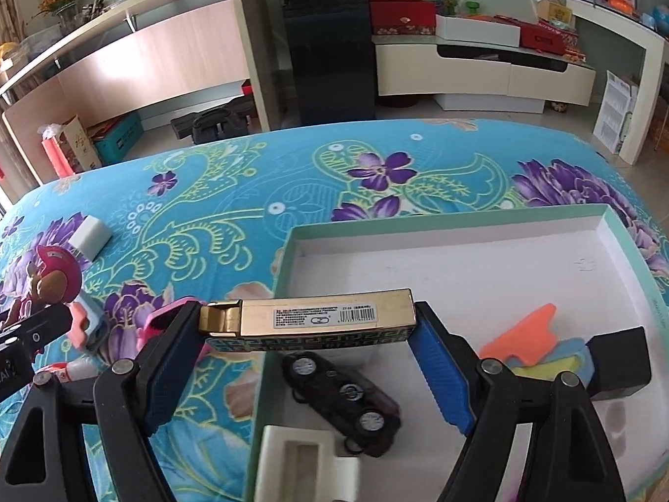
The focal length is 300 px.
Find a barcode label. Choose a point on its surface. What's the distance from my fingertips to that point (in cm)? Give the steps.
Where the fingertips would meet: pixel (306, 308), depth ≈ 12.9 cm
Barcode label: pixel (331, 314), depth ≈ 10.2 cm
Ahead = object depth - fingertip depth = 10.2 - 12.9 = -2.7 cm
Right of the fingertips ≈ 0.8 cm
Down from the fingertips ≈ -0.6 cm
Distance = sqrt(ahead^2 + right^2 + down^2) = sqrt((-2.7)^2 + 0.8^2 + (-0.6)^2) = 2.9 cm
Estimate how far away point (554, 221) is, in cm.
18.6
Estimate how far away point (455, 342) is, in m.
0.079
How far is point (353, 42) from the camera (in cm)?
98.5
